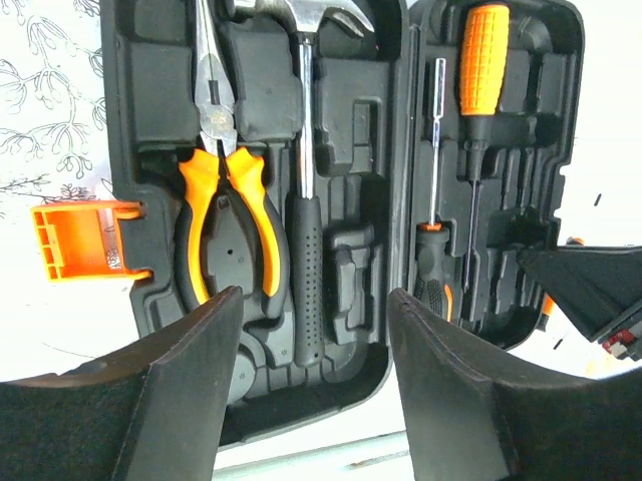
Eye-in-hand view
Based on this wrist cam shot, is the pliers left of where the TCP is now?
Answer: yes
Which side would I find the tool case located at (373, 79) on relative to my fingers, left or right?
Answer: right
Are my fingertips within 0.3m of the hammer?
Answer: yes
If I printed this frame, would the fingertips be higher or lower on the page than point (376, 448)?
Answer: higher
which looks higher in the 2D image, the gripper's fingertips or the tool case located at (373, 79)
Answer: the tool case located at (373, 79)
